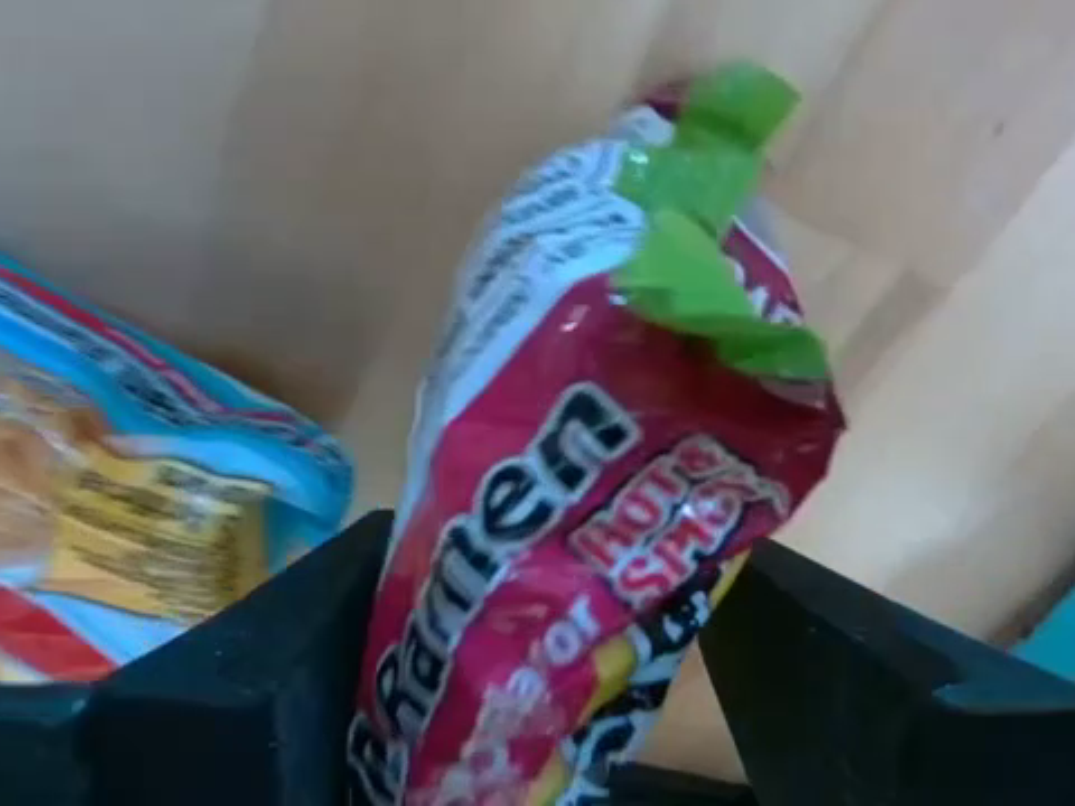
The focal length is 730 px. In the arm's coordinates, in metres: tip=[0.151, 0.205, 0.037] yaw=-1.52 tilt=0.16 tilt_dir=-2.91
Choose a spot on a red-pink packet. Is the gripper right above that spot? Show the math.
Red-pink packet: at (612, 493)
Going straight down, the gripper lands at: (539, 536)
Error right in the picture ≈ 0.002 m
Error up in the picture ≈ 0.031 m
Picture right, in the arm's axes = (cos(yaw), sin(yaw)) = (cos(-1.52), sin(-1.52)) = (0.051, -0.999)
Picture up, in the arm's axes = (-sin(yaw), cos(yaw)) = (0.999, 0.051)
Move = error right * picture right + error up * picture up = 0.002 * (0.051, -0.999) + 0.031 * (0.999, 0.051) = (0.031, 0.000) m
Goal = tip + move = (0.151, 0.205) + (0.031, 0.000) = (0.182, 0.205) m
Length of the move = sqrt(0.031^2 + 0.000^2) = 0.031 m
Lined up (within 0.02 m)? 0.031 >= 0.02, so no
